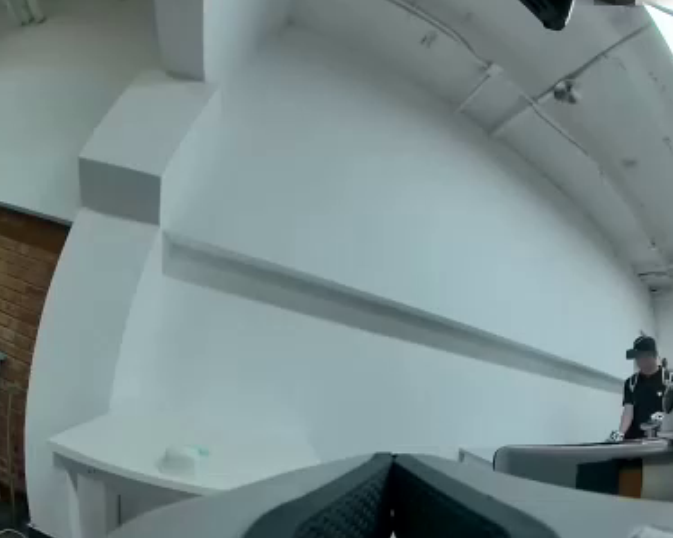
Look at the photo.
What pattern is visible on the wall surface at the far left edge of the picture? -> The wall surface at the far left shows a brick pattern of reddish-brown rows.
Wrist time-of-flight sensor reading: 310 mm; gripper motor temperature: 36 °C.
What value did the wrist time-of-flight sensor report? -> It reported 310 mm.
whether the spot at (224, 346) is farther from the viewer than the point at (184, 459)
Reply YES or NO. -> YES
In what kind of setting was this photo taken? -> The photo was taken indoors, in a room with large white walls and a white ceiling.
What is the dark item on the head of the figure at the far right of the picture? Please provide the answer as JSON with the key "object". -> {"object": "cap"}
